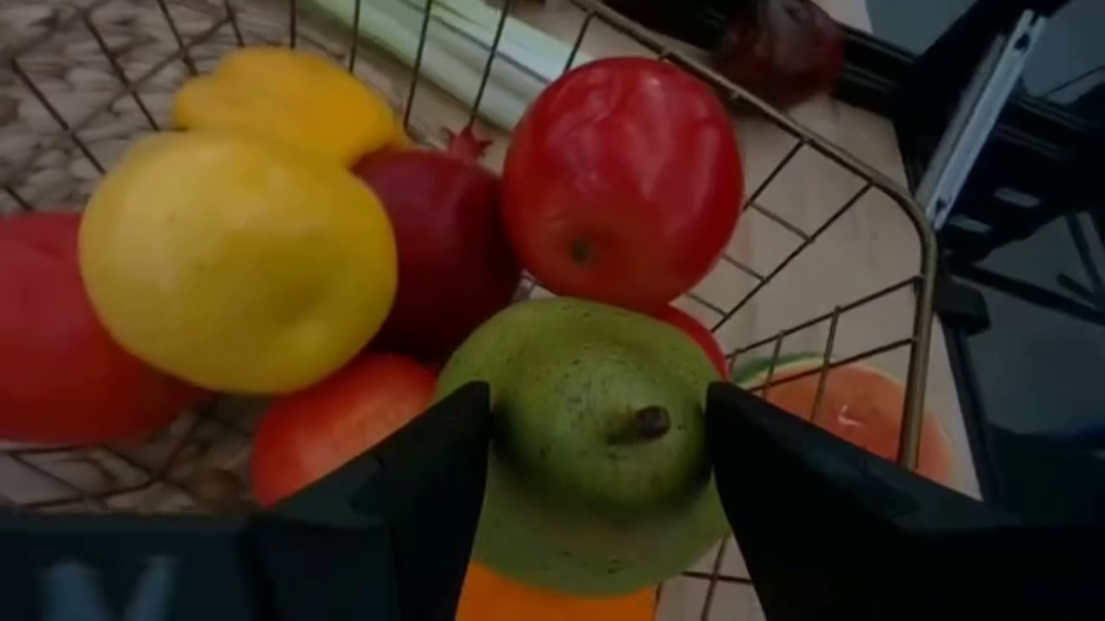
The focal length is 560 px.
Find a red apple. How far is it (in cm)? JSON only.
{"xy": [625, 181], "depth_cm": 15.8}
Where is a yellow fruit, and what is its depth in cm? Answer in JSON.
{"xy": [233, 259], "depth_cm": 12.8}
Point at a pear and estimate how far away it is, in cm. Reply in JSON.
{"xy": [587, 439], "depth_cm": 9.3}
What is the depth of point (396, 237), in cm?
18.5
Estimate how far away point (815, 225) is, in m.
0.39
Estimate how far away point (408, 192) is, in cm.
19.0
